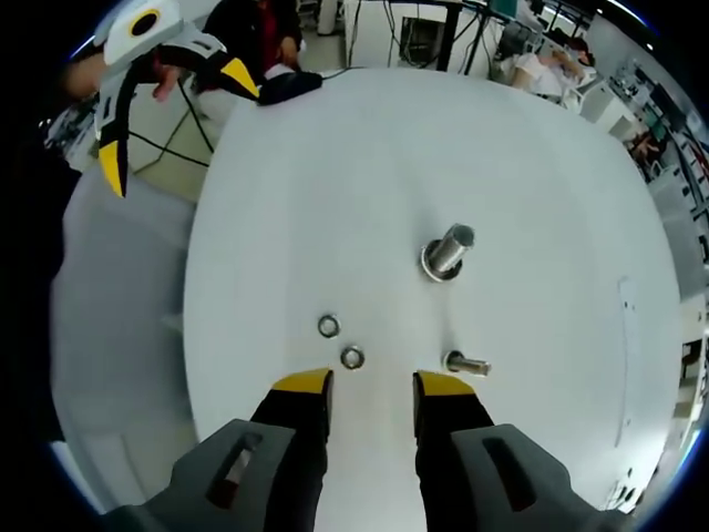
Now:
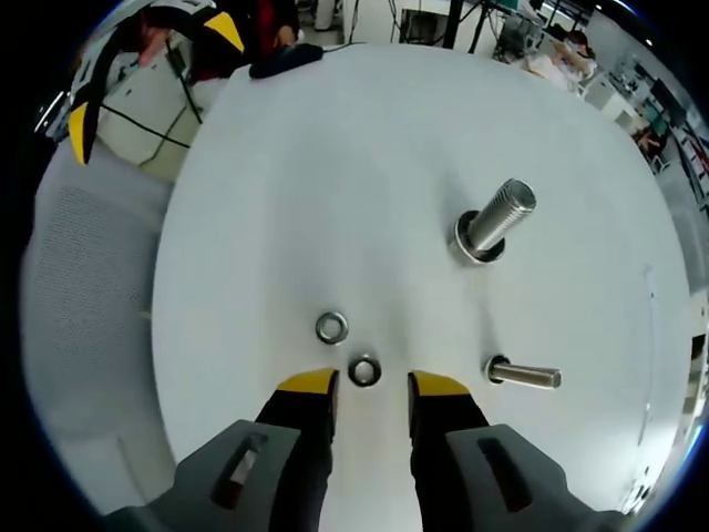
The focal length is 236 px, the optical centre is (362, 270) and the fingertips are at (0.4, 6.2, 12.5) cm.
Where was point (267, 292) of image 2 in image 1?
[280, 300]
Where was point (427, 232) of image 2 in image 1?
[401, 255]
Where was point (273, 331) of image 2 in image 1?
[284, 330]
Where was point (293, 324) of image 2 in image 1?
[297, 325]
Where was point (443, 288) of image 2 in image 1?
[412, 300]
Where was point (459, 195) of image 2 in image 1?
[431, 220]
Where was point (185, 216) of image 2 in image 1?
[209, 237]
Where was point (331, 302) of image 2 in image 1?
[327, 307]
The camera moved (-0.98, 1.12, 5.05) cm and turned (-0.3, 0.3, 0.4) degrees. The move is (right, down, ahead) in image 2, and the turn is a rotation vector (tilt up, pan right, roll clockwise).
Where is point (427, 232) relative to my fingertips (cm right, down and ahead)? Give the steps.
Same point in image 1: (401, 255)
Lens distortion: small
Corrected for the turn = (401, 255) rotated by (0.3, -0.3, -0.4) degrees = (400, 254)
Disparity in x = 400 - 427 = -27 px
Pixels from centre = 400 - 362 = 38 px
Depth = (focal length * move right - pixels from centre * move ahead) / disparity = (236 * (-0.98) - 38 * 5.05) / (-27) = (-231.28 - 191.9) / (-27) = -423.18 / (-27) = 15.7 cm
Right of the camera: about 4.5 cm
Down from the camera: about -2.7 cm
From the fingertips = (right, down, depth) - fingertips = (4.5, -2.7, 15.7) - (0.4, 6.2, 12.5) = (4.1, -8.9, 3.2) cm
Between the fingers? no
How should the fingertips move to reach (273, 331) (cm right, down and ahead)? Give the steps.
Same point in image 1: (284, 330)
Lens distortion: too large to triangulate
Estimated depth: about 13.1 cm
Right of the camera: about -5.4 cm
Down from the camera: about 3.7 cm
From the fingertips = (right, down, depth) - fingertips = (-5.4, 3.7, 13.1) - (0.4, 6.2, 12.5) = (-5.8, -2.5, 0.6) cm
Between the fingers? no
